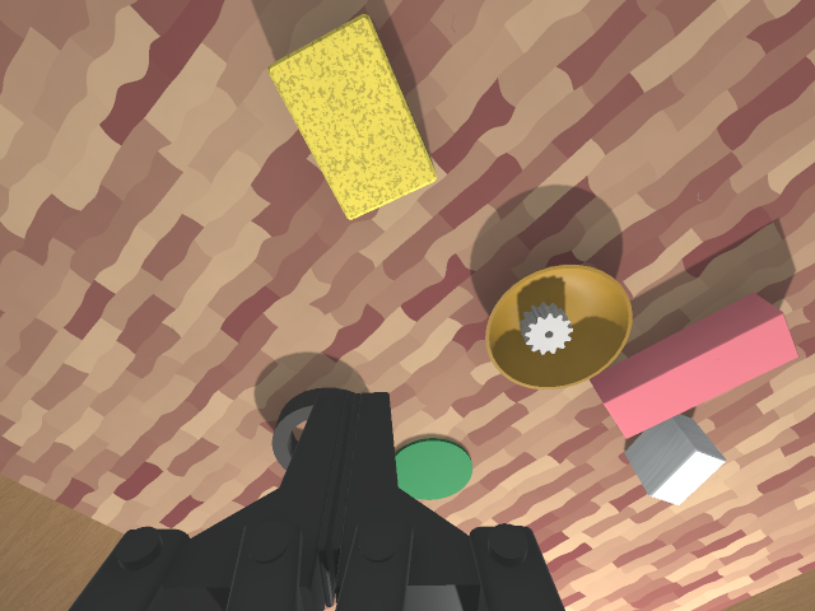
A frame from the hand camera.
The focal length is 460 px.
How far across, left or right, is the block at x=695, y=364 from the jaws? Roughly is fine. Tell me briefly.
=> Maybe 0.25 m to the right.
How far across, left or right, is the gear at x=545, y=327 from the jaws? Roughly is fine. Tell me briefly.
=> Maybe 0.12 m to the right.
How far across, left or right, is the bowl at x=587, y=313 from the jaws? Roughly is fine. Tell me briefly.
=> Maybe 0.16 m to the right.
